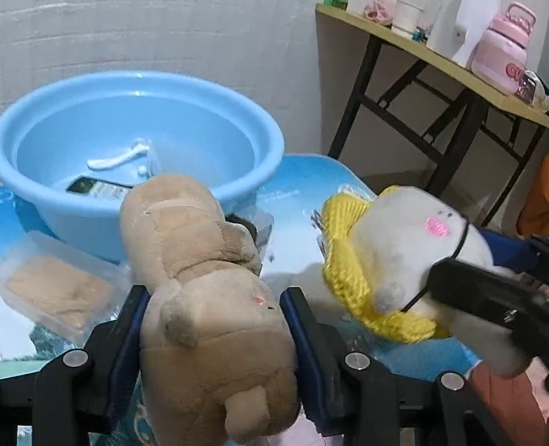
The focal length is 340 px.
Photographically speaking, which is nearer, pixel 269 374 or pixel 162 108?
pixel 269 374

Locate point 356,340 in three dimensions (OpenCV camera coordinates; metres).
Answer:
(0.070, 0.097, 0.263)

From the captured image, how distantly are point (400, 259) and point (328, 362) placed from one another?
70 millimetres

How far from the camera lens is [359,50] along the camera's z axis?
98.4 cm

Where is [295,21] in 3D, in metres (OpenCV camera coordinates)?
(0.079, -0.553, 0.811)

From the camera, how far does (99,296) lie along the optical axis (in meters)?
0.210

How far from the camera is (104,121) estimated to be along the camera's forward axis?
0.328 metres

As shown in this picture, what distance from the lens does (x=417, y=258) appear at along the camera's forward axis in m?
0.135

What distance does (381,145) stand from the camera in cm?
140.1

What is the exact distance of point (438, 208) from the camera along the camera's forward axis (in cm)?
15.1

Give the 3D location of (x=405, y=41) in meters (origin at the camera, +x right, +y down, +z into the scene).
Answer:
(0.301, -0.379, 0.613)

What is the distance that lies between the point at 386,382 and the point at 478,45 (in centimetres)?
67.5

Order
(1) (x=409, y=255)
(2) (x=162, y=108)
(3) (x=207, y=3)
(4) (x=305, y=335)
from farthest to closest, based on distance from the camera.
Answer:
(3) (x=207, y=3) → (2) (x=162, y=108) → (1) (x=409, y=255) → (4) (x=305, y=335)

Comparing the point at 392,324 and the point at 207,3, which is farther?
the point at 207,3

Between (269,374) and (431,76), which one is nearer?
(269,374)

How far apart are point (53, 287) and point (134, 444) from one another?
122 mm

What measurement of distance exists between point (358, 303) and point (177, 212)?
0.276 ft

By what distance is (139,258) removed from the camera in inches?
4.42

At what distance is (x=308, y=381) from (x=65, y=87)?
356 millimetres

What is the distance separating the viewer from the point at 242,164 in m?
0.321

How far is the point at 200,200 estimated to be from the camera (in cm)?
12.8

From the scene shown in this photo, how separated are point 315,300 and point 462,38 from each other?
565mm

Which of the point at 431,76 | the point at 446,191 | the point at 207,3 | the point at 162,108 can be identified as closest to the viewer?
the point at 162,108
